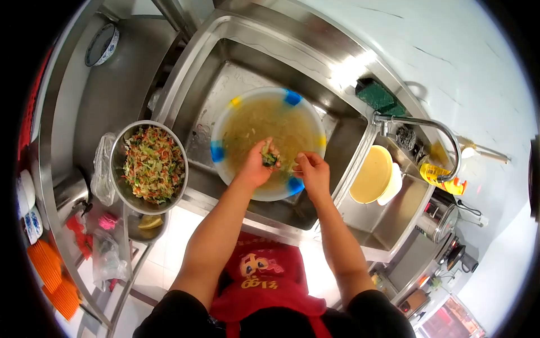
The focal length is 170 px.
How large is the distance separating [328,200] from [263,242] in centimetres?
33.3

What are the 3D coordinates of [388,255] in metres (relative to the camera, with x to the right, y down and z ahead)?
(0.550, 0.392, 0.682)

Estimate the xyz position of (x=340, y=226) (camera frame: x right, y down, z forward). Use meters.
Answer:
(0.138, 0.110, 0.365)

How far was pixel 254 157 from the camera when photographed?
1.287 feet

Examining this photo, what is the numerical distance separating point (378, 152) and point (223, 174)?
1.925 feet

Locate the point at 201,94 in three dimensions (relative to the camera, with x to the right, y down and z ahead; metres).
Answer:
(-0.264, -0.283, 0.492)

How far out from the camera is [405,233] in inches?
27.02

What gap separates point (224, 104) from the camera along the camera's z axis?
554mm

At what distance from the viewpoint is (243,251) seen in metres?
0.53

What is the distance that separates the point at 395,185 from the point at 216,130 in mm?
852

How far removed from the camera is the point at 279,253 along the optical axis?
54.6 cm

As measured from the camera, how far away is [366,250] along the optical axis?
643 mm

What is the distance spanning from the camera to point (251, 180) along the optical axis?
0.39m

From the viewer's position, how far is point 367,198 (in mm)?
757

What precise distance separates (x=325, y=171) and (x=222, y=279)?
1.369 feet

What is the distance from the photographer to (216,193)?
517 mm
